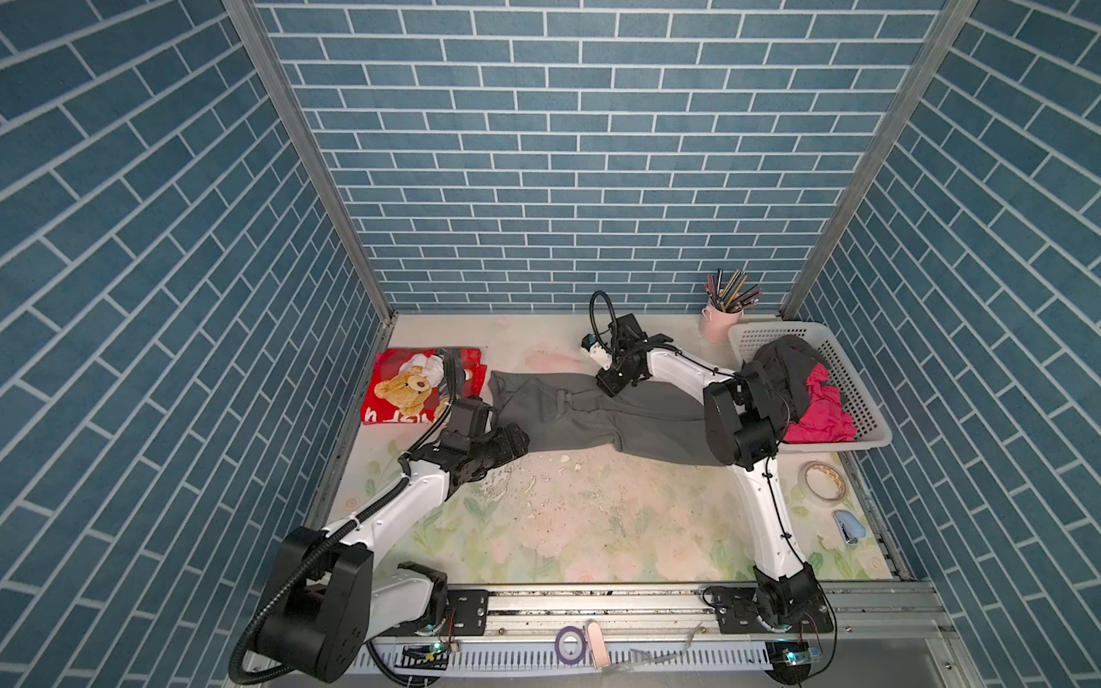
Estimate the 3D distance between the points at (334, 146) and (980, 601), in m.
1.47
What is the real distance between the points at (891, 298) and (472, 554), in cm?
99.3
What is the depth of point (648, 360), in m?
0.79
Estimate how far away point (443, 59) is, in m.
0.78
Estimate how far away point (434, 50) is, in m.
0.77
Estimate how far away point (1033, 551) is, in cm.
61.0
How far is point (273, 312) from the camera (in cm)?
79.8
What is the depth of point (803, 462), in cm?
93.4
